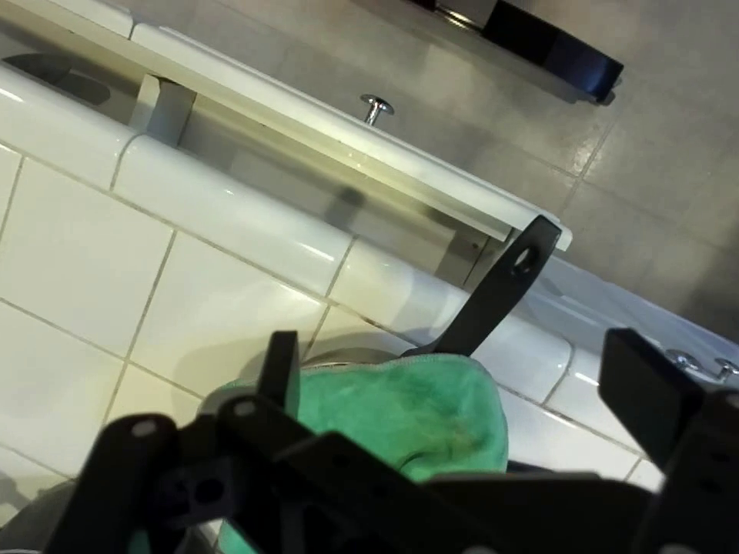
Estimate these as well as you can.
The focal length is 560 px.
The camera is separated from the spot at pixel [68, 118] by 0.361m.
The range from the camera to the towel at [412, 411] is 0.320m.
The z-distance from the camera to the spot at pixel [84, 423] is 0.412m.
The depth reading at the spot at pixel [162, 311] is 0.385m.
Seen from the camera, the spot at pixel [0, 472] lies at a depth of 0.430m.
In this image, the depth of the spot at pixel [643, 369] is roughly 0.141m.
